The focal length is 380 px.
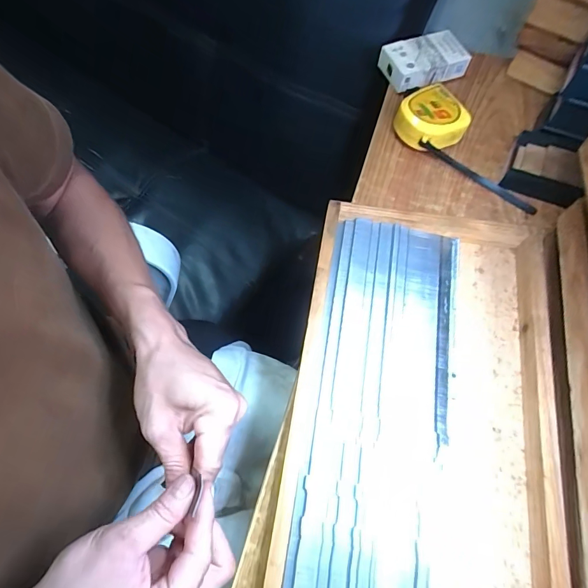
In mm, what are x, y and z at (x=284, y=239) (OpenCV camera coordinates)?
(-27, -118, 895)

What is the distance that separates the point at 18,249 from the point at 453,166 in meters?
0.421

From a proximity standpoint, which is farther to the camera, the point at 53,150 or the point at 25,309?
the point at 53,150

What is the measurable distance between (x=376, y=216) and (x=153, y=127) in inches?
38.11

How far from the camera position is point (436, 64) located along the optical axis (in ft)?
1.620

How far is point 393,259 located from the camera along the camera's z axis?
378mm

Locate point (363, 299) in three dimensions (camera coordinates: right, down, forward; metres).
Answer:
(0.061, 0.008, 0.355)

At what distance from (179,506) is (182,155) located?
1.076 meters

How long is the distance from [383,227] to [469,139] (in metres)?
0.175

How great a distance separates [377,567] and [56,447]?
258mm

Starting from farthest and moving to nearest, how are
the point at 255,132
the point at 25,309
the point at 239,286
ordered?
the point at 255,132 → the point at 239,286 → the point at 25,309

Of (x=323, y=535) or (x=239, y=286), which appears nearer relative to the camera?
(x=323, y=535)

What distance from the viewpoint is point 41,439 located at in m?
0.255

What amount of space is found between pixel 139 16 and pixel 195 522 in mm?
1179

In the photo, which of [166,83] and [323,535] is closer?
[323,535]

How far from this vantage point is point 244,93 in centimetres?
88.3

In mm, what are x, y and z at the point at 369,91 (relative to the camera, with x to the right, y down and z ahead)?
(124, -339, 707)

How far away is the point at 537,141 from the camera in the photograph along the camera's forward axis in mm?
452

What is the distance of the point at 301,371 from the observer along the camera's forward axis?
12.27 inches

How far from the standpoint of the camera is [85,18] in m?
1.162

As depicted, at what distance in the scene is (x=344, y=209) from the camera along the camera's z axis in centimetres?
39.5

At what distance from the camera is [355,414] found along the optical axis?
30.6 cm

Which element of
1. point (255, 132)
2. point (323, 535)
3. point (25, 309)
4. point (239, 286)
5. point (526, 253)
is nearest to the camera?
point (25, 309)
